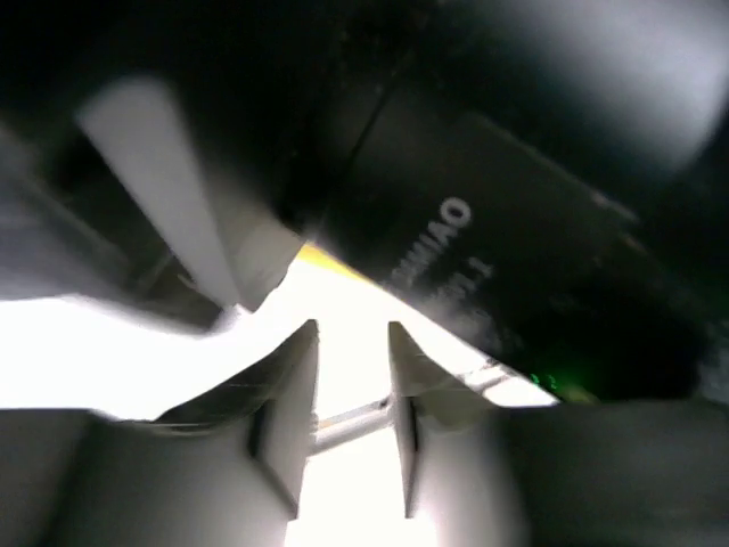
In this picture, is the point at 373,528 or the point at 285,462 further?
the point at 373,528

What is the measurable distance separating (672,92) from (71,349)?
0.276 metres

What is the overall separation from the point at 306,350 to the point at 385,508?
10.55 inches

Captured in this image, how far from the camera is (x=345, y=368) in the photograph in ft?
0.963

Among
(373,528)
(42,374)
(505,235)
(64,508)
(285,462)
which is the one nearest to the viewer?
(64,508)

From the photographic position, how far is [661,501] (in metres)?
0.029

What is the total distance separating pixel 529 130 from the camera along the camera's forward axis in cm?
4.4

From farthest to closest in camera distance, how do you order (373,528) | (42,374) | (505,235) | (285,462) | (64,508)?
(373,528), (42,374), (285,462), (505,235), (64,508)

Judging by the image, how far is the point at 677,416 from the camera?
3.3cm

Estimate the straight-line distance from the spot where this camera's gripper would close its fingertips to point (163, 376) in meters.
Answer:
0.159

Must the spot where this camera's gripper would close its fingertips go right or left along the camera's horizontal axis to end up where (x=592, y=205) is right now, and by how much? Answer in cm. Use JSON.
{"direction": "right", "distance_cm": 2.9}

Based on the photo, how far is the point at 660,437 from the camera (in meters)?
0.032

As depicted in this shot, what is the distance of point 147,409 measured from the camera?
0.844 feet

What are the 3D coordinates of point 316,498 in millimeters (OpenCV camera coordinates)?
(-36, 153, 310)

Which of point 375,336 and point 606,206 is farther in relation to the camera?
point 375,336

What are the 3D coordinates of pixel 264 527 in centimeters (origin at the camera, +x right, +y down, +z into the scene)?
(-1.7, 4.2, 7.4)

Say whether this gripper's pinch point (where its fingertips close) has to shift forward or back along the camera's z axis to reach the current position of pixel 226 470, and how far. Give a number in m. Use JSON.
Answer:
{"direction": "back", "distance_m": 0.097}

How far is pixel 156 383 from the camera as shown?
0.837ft

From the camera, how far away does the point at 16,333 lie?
22.5 cm

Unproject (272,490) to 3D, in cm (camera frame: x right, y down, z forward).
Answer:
(-1.6, 3.6, 7.6)

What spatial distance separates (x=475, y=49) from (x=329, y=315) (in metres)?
0.244

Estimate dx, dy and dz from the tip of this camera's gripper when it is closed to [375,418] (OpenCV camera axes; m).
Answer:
(0.011, 0.081, 0.162)

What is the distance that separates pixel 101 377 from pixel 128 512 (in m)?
0.244

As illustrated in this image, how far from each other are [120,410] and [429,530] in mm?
245

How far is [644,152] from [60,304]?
26.5 centimetres

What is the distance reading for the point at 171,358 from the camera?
0.835 ft

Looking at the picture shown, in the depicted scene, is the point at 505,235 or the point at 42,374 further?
the point at 42,374
